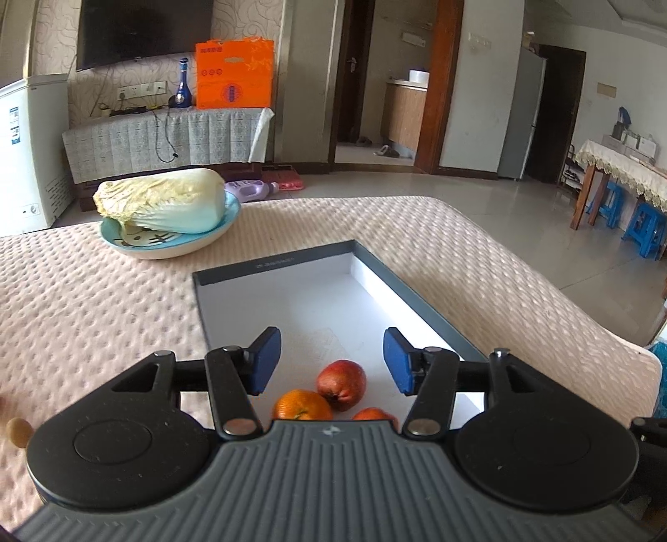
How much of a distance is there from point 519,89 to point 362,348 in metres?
3.289

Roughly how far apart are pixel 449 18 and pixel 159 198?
268.4 centimetres

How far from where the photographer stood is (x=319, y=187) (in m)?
2.010

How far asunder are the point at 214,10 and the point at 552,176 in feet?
13.342

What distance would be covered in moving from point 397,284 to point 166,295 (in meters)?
0.232

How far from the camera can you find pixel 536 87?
93.70 inches

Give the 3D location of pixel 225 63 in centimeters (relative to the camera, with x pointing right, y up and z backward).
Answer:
(-54.0, 99.8, -127.5)

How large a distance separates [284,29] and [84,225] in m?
1.845

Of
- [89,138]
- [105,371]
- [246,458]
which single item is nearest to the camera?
[246,458]

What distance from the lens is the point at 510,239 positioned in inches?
68.63

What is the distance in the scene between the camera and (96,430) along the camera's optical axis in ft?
0.154

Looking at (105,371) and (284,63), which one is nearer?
(105,371)

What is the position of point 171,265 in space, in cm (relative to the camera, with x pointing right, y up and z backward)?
(-19.0, -0.4, -33.3)

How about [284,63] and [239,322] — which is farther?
[284,63]

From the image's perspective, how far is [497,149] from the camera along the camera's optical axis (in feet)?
8.719

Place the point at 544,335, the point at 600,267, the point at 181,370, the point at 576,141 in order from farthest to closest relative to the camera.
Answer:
1. the point at 576,141
2. the point at 600,267
3. the point at 544,335
4. the point at 181,370

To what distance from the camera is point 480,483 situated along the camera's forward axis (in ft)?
0.135

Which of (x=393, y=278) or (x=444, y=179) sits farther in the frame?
(x=444, y=179)

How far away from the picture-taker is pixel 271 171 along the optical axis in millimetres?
1927

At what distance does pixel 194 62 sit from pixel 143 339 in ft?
6.253

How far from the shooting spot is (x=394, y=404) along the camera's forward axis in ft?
0.697

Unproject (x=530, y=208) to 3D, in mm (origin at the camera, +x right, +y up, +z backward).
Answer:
(1764, 474, -2346)

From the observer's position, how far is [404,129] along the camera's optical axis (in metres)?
2.962
